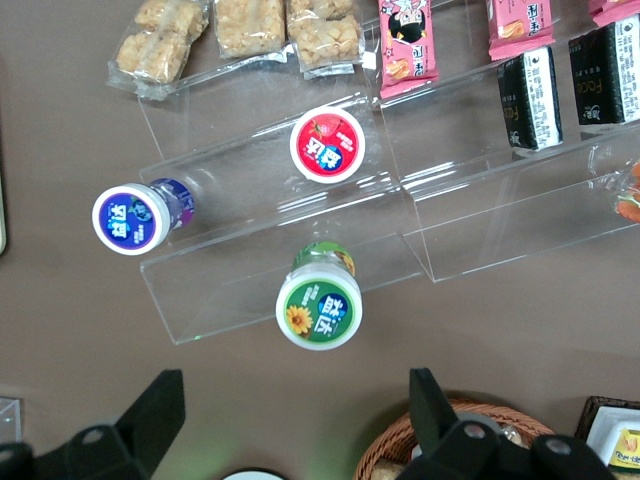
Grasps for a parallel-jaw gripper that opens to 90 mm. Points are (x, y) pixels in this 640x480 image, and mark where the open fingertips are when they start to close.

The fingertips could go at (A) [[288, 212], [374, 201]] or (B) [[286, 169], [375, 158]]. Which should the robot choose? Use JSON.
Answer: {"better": "B", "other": "misses"}

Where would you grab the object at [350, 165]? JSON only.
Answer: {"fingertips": [[328, 97], [329, 192]]}

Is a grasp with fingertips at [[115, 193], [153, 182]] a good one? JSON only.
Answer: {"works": false, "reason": "too_narrow"}

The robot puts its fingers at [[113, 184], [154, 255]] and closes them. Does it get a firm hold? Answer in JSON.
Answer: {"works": true}

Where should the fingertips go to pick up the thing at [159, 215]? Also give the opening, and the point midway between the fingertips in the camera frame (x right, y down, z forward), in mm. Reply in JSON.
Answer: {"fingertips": [[126, 171], [164, 255]], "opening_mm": 76, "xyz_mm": [-152, -22, 325]}

